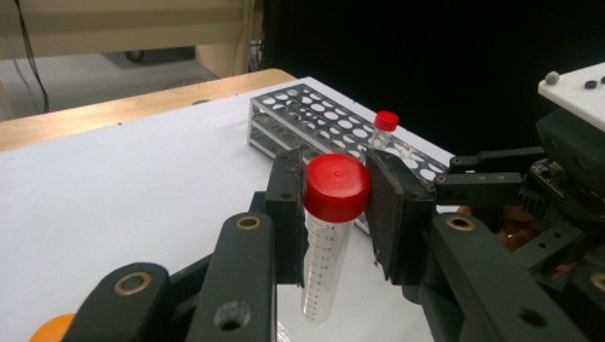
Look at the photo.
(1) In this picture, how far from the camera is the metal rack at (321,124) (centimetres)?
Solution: 37.8 centimetres
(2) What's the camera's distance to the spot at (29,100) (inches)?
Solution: 60.1 inches
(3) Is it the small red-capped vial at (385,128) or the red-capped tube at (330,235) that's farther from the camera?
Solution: The small red-capped vial
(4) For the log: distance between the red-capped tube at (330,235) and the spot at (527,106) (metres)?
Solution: 1.020 metres
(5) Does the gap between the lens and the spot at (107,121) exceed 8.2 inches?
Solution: Yes
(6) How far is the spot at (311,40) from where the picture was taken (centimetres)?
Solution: 137.0 centimetres
